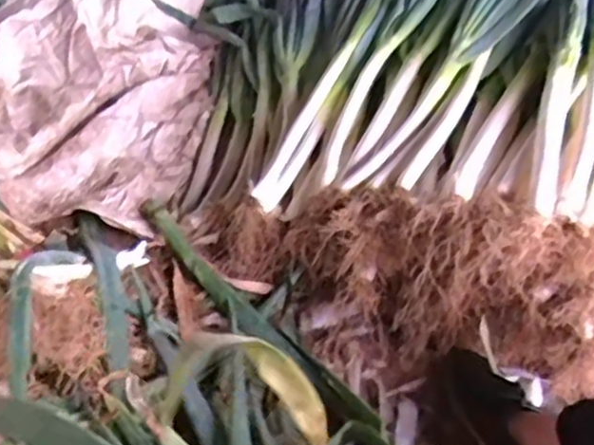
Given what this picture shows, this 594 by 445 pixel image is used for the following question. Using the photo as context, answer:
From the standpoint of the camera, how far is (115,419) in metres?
0.756

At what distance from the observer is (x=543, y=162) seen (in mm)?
955

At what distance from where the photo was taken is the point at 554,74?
0.977 m

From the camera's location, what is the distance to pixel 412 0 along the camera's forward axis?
4.013 ft

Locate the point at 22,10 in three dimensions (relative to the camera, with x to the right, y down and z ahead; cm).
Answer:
(-55.9, -43.2, 137.8)

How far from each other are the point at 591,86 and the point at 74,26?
962 mm

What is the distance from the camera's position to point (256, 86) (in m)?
1.327

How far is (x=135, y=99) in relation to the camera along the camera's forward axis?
51.32 inches

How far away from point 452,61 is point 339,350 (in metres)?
0.495

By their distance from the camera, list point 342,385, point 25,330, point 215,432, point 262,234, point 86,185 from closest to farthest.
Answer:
point 25,330 → point 215,432 → point 342,385 → point 262,234 → point 86,185

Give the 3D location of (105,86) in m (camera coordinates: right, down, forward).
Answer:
(-0.375, -0.266, 1.332)

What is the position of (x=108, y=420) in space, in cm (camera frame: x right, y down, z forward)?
(-20.8, 21.9, 75.0)

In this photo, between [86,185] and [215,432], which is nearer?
[215,432]

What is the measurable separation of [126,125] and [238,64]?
0.271 meters

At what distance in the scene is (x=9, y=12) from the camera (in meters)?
1.371

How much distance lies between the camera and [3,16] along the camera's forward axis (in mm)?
1366

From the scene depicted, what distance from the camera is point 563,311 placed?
837 millimetres

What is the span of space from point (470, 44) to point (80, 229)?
0.699 m

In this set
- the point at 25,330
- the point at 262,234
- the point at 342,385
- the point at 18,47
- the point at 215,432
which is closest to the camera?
the point at 25,330

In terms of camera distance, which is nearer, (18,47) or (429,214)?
(429,214)

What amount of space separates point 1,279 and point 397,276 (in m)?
0.525

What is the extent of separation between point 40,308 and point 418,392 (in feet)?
1.649

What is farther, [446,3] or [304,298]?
[446,3]
